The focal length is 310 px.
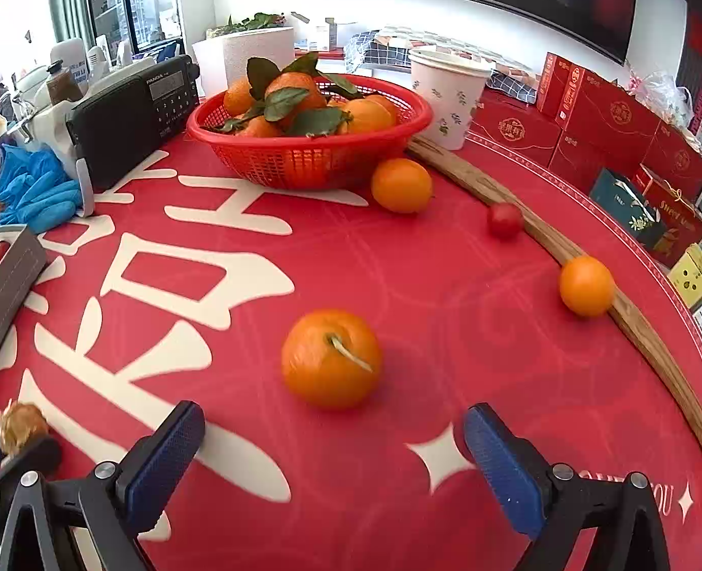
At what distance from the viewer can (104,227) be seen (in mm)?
175

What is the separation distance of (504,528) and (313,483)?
0.076 meters

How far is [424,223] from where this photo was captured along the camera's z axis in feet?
0.595

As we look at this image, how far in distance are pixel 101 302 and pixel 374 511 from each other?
0.171 meters

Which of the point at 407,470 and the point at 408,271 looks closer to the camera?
the point at 407,470

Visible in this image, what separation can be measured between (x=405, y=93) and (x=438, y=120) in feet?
0.122

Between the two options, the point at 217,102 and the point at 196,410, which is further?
the point at 217,102

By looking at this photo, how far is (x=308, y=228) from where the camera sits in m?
0.173

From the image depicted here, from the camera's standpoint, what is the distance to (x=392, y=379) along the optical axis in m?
0.119

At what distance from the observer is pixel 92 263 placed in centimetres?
15.3

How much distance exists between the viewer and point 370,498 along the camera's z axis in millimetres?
90

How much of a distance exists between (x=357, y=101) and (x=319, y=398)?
156 millimetres

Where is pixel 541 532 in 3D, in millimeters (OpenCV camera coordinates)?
(43, 51, 42)

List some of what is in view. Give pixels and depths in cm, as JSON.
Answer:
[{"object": "stemmed mandarin", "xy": [329, 358], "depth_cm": 9.2}]

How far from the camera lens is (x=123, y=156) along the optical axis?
209mm

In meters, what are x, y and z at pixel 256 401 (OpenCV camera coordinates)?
(-0.036, 0.044, 0.110)

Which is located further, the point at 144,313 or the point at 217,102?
the point at 217,102

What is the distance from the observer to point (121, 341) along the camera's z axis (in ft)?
0.396
